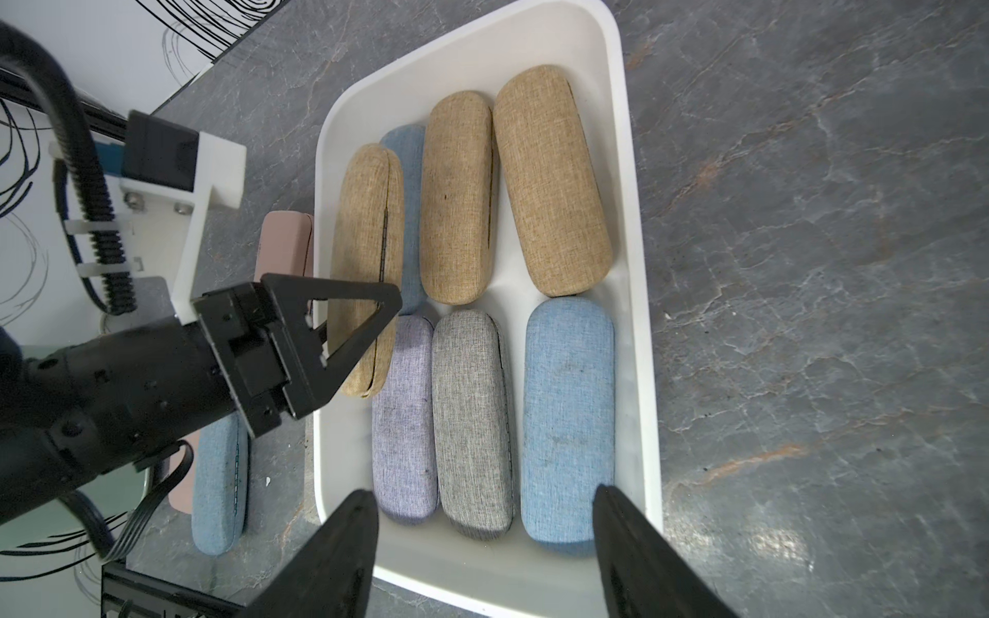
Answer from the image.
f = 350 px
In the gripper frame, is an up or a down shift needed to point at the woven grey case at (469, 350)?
down
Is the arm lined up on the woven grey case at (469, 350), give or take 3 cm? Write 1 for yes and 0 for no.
0
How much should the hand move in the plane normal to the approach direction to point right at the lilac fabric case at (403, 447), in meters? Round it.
0.07 m to the left, 0.13 m down
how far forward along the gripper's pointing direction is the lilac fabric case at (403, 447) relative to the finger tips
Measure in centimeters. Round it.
14 cm
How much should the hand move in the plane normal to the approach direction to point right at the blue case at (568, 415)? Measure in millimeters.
53 mm to the right, 71 mm down
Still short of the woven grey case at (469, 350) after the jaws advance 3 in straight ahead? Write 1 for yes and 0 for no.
1
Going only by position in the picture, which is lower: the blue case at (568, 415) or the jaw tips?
the jaw tips
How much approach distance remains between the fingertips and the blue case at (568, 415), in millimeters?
110 mm
